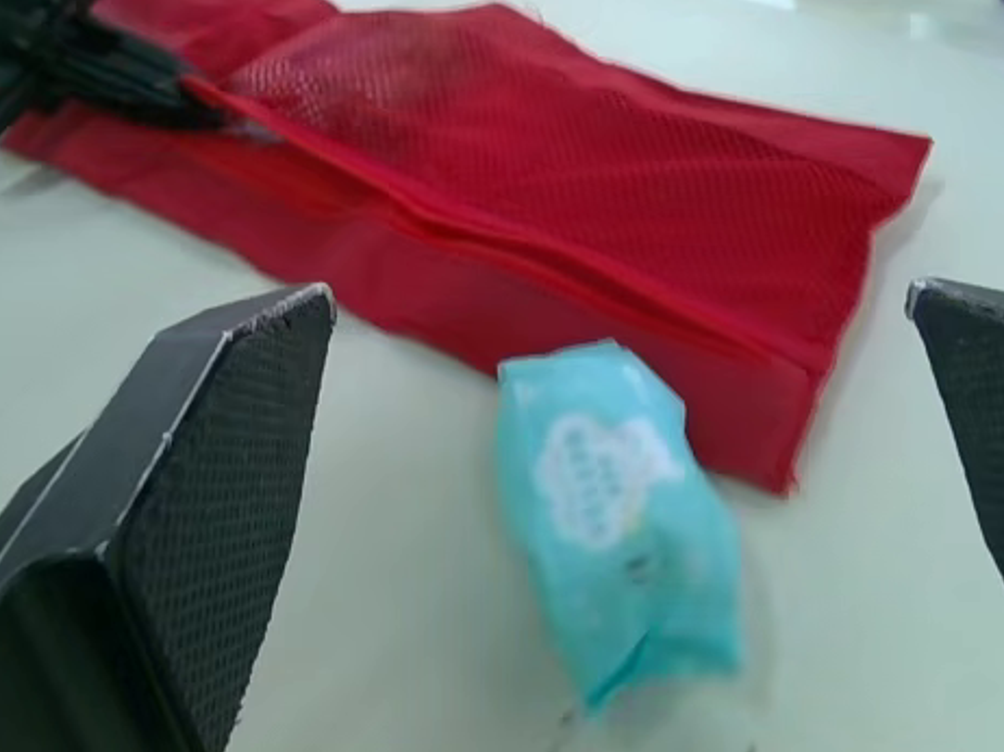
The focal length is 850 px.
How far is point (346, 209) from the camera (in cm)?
31.3
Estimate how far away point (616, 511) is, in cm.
18.6
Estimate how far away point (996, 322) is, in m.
0.084
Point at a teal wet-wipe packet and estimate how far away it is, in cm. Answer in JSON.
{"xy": [622, 527], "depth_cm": 18.3}
